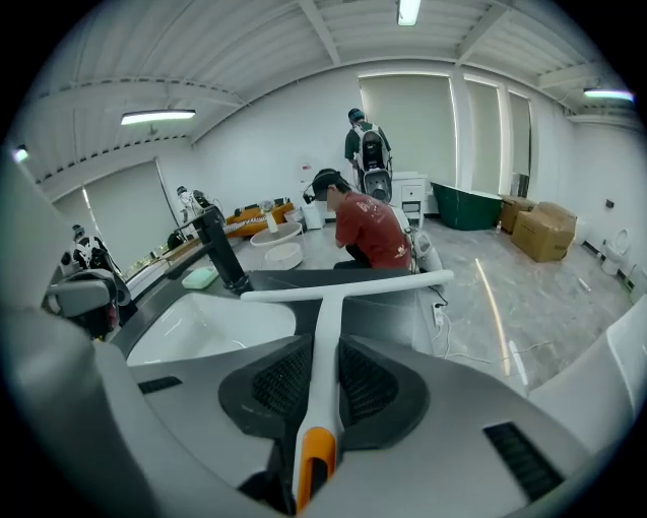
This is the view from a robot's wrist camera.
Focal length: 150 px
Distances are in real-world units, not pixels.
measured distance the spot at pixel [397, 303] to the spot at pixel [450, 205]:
2.47 meters
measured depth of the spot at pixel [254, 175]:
2.84 meters
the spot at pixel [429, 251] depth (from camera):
0.92 meters
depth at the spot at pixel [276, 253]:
1.93 meters
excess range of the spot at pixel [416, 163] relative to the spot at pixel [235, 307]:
1.78 meters
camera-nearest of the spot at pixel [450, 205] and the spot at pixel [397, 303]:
the spot at pixel [397, 303]
